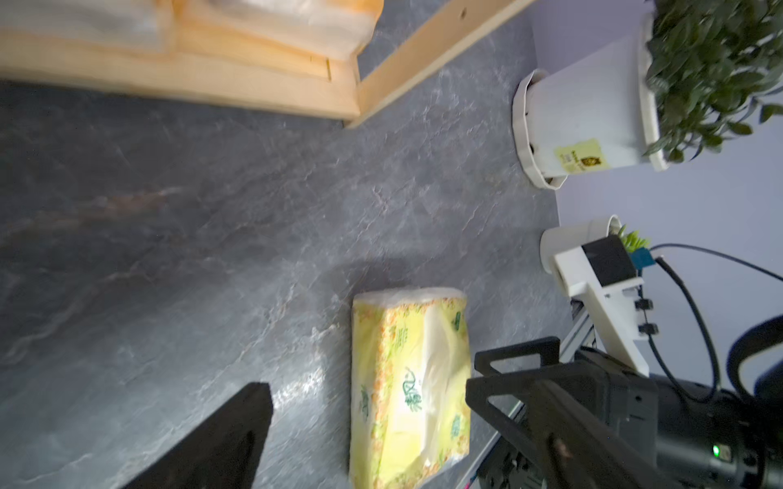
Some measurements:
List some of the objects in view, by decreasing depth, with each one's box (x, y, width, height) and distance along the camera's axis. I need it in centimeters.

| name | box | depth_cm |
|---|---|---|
| white plant pot | [513, 14, 156, 175] | 31.4 |
| green potted plant | [513, 0, 270, 189] | 26.2 |
| yellow tissue pack | [349, 288, 122, 201] | 18.9 |
| wooden rack | [0, 0, 533, 128] | 14.1 |

